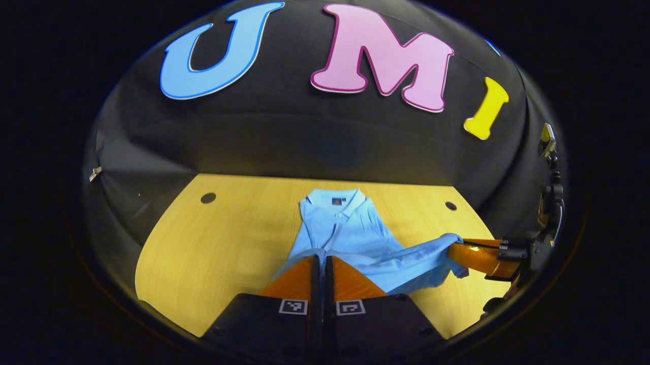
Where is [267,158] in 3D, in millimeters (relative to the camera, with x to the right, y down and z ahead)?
(-165, -85, 422)

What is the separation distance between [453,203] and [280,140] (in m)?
0.64

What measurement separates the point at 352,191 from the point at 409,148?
0.722ft

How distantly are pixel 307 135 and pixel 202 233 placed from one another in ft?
1.23

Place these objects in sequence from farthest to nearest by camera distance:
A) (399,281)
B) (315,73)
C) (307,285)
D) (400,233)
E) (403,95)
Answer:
(400,233) → (403,95) → (315,73) → (399,281) → (307,285)

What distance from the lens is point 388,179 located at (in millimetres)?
521

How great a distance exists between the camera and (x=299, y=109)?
12.16 inches

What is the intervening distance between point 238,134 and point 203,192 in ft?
0.81

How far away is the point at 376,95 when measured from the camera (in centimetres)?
29.4

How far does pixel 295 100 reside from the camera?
29.0 cm

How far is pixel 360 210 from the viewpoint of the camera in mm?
422

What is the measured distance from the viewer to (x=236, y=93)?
0.25m

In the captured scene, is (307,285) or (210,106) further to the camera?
(210,106)

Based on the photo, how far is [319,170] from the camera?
1.551 feet

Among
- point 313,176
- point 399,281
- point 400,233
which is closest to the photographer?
point 399,281

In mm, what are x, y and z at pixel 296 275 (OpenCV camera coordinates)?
(-23, 72, 99)

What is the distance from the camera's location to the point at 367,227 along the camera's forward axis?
14.70 inches

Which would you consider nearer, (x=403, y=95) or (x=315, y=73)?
(x=315, y=73)

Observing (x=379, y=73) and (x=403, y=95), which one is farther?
(x=403, y=95)

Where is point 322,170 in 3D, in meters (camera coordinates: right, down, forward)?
(-0.017, -0.053, 0.473)

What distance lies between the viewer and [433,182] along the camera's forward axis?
554mm

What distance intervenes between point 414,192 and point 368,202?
0.678ft

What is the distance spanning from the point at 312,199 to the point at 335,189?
9.1 cm
